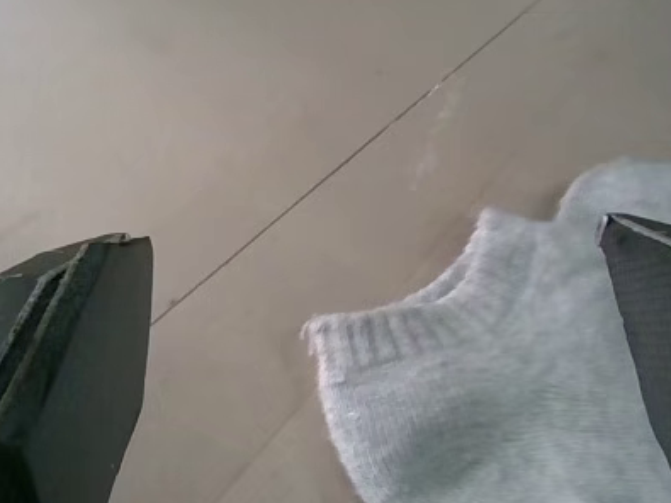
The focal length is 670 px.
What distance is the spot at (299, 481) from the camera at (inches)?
5.1

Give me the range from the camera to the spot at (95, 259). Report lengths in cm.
7.9

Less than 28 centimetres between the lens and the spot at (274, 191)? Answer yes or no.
Yes.

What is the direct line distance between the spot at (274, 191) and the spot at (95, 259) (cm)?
9.9

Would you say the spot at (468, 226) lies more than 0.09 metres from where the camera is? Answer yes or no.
Yes.

